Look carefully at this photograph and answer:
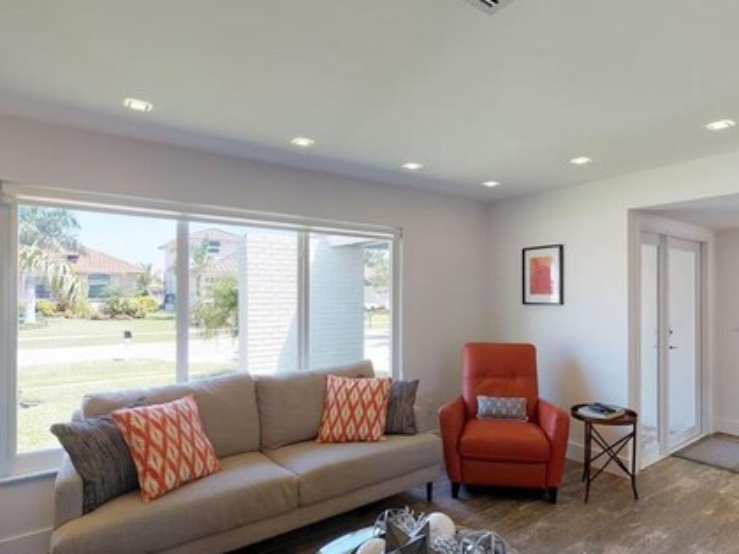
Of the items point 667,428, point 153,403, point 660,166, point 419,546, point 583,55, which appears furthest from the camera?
point 667,428

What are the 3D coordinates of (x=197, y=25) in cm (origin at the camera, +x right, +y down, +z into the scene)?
(-59, -89, 178)

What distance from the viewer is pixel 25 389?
113 inches

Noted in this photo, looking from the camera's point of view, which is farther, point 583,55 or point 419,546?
point 583,55

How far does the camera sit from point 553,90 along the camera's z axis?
2135 millimetres

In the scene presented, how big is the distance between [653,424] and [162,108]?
4.35 m

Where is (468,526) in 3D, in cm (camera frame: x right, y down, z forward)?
(62, 154, 281)

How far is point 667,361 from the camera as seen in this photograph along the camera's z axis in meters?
3.88

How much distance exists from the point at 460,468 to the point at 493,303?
6.40 ft

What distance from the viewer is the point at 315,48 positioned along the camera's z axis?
6.21 feet

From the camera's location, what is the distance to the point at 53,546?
2.04 meters

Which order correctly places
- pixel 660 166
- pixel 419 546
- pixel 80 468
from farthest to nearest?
pixel 660 166, pixel 80 468, pixel 419 546

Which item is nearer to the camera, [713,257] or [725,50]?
[725,50]

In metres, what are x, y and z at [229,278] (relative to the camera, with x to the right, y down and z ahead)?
(-0.97, 0.02, 3.50)

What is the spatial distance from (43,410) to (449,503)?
2520 millimetres

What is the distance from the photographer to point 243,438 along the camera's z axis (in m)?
2.93

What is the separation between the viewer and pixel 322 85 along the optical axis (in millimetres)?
2216

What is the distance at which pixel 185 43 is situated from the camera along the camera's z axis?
1906 millimetres

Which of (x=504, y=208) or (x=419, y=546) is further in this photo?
(x=504, y=208)

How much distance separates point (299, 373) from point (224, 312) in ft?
2.28

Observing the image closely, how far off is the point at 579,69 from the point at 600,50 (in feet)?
0.53

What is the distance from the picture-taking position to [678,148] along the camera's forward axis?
2.85m

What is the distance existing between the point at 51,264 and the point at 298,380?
5.20 ft
